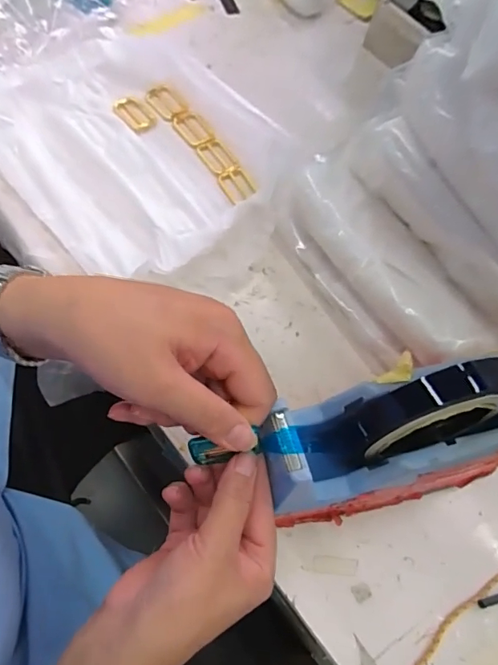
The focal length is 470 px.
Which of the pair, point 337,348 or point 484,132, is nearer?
point 484,132

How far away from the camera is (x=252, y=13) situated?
701 millimetres

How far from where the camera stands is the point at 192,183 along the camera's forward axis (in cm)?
51.9

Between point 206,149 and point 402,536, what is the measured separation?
0.426 m

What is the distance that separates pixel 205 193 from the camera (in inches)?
20.34

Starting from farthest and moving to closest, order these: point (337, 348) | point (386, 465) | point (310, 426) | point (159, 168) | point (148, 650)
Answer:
1. point (159, 168)
2. point (337, 348)
3. point (310, 426)
4. point (386, 465)
5. point (148, 650)

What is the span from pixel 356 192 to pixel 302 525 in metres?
0.278

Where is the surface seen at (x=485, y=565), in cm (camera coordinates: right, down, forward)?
(17.7, 17.8, 34.5)

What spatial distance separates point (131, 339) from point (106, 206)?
10.86 inches

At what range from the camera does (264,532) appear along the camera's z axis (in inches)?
10.96

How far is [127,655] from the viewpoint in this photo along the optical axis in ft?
0.674

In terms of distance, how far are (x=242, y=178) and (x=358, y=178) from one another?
0.127 m

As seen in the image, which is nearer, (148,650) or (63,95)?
(148,650)

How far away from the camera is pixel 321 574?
0.325 m

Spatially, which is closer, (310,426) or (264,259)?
(310,426)

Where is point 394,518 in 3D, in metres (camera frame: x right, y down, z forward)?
(0.112, 0.148, 0.357)

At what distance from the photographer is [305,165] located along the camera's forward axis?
0.446 meters

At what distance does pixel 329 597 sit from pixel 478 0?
0.358 m

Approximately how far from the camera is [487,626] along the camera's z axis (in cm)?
31.9

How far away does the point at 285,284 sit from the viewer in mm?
475

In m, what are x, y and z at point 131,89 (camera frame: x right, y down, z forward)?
(-0.133, -0.248, 0.580)

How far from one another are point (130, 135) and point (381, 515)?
1.473 ft

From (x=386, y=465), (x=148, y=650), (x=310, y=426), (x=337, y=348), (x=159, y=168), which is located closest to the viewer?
(x=148, y=650)
